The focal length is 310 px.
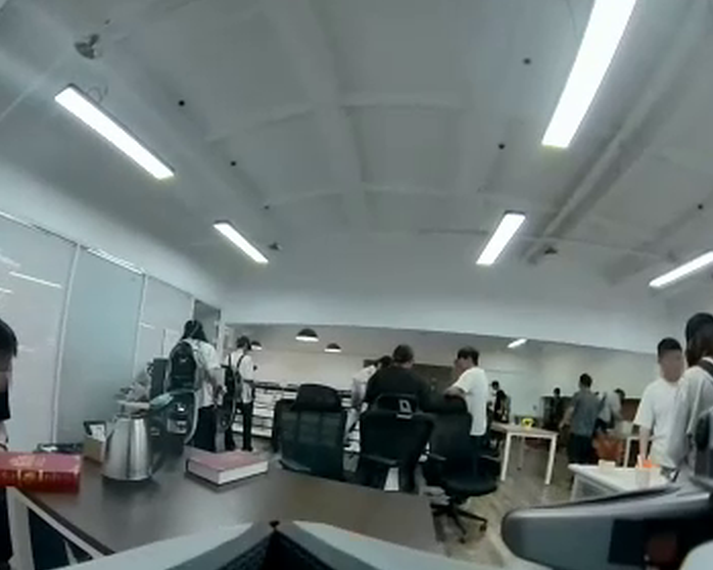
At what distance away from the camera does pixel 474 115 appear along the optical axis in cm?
311.7

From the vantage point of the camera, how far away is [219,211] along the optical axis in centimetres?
433.5

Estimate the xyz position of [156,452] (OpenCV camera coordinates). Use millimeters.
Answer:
(-611, 501, 721)

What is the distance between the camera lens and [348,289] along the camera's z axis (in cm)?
525.8

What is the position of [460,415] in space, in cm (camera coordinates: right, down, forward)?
(97.2, 110.7, 261.2)

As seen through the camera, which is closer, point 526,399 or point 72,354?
point 72,354

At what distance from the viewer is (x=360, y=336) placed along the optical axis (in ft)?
18.139

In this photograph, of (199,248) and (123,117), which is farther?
(199,248)

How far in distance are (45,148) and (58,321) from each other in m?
1.814

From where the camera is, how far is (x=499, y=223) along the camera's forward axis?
126.83 inches

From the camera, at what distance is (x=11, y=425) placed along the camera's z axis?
1448mm

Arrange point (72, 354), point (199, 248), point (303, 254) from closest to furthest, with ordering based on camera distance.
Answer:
point (72, 354) → point (199, 248) → point (303, 254)

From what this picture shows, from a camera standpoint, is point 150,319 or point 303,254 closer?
point 150,319

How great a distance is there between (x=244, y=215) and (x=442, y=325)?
11.290 ft

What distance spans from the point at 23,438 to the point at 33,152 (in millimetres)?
2825

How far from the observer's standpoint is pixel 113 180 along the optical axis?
10.012ft

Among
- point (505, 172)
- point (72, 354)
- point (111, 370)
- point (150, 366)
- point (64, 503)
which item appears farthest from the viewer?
point (505, 172)

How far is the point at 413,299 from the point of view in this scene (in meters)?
5.085

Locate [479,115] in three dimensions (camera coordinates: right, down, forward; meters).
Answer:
(1.246, -1.705, 3.105)

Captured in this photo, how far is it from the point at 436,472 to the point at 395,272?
11.194 feet

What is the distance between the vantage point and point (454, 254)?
518.0 cm

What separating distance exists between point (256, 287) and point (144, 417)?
4922 mm

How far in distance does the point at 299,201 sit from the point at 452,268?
257.5 centimetres
